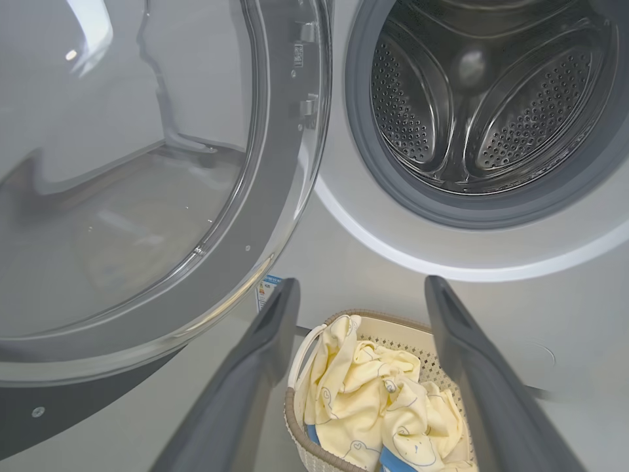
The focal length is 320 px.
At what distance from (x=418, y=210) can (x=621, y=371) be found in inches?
22.95

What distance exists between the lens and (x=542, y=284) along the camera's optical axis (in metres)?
0.357

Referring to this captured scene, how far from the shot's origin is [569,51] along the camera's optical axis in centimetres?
41.8

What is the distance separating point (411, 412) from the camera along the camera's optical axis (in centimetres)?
34.5

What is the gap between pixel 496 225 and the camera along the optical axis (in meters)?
0.346

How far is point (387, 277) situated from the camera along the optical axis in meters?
0.416

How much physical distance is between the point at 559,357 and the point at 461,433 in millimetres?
188

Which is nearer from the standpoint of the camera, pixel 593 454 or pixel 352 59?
pixel 352 59

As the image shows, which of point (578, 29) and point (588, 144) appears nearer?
point (588, 144)

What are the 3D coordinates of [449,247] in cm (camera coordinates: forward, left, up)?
(37.7, -16.5, -1.4)

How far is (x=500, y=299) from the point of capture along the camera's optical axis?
0.387 metres

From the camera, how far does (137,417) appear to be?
1.531ft

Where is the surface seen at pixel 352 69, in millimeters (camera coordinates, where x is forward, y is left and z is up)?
(292, -35, 155)

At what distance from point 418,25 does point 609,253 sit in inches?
16.57

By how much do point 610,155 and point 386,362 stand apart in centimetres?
33.8

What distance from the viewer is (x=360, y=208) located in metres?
0.384

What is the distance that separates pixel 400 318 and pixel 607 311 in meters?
0.257

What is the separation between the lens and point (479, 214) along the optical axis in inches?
13.58

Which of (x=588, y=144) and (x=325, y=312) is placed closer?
(x=588, y=144)

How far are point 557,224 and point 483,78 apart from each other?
0.295m

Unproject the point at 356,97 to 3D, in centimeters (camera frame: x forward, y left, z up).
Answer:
(30.7, -4.1, 13.5)
